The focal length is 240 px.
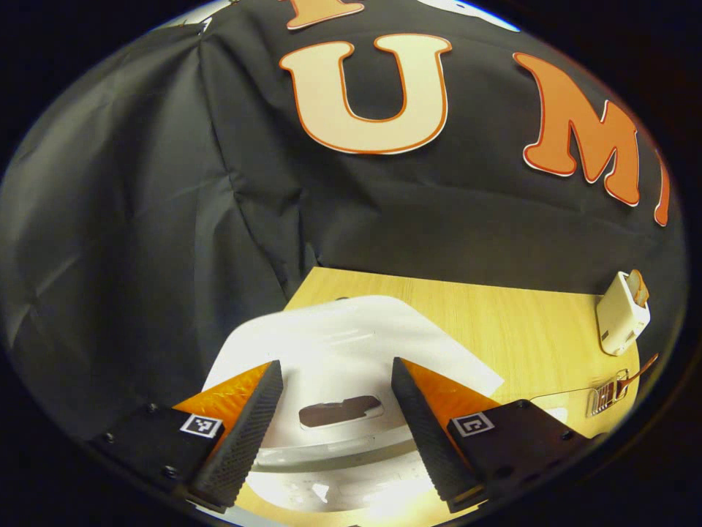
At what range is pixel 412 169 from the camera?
0.269m

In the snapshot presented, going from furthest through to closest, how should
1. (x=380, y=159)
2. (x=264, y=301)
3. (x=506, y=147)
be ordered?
1. (x=264, y=301)
2. (x=380, y=159)
3. (x=506, y=147)

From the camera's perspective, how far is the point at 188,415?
0.060m

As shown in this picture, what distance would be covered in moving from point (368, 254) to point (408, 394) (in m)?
0.294

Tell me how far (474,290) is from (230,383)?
361 mm

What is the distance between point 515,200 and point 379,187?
0.601ft

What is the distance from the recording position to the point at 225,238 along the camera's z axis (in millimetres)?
448

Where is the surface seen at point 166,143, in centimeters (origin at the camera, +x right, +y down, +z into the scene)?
(-35.5, -27.4, 29.1)

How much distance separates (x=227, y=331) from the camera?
0.488m

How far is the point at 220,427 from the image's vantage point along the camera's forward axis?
2.31 inches

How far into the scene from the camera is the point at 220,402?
81mm

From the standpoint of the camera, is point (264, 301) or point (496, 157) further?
point (264, 301)

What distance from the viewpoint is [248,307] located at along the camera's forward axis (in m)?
0.514

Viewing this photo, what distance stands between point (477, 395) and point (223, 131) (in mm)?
547

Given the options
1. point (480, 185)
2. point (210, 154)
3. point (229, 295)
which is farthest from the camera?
point (229, 295)

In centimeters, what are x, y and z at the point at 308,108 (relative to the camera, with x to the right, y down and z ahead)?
(-5.4, -24.6, 25.7)

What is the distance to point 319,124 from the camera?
0.891ft

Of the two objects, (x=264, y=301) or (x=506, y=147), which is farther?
(x=264, y=301)

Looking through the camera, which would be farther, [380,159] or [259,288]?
[259,288]

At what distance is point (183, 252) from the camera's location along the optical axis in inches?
15.18

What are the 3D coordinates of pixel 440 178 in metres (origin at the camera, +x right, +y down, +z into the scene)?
(0.113, -0.120, 0.260)

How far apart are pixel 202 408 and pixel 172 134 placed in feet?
1.704

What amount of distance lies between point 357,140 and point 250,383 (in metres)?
0.316
